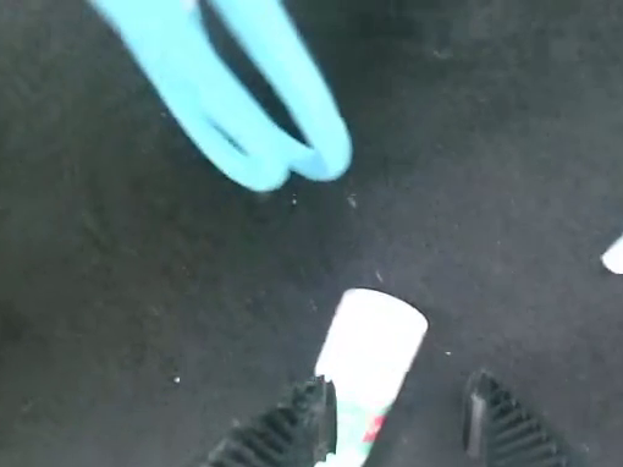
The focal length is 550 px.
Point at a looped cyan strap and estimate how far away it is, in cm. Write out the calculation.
Location: (259, 121)
Opposite edges: (175, 117), (296, 28)
Apparent size = sqrt((296 - 175)^2 + (117 - 28)^2) = 150 px
Real size ≈ 3.4 cm
Depth = focal length * real size / apparent size = 550 * 3.4 / 150 = 12.5 cm
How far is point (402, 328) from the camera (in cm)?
14.8
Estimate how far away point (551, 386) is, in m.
0.157
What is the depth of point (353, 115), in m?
0.126
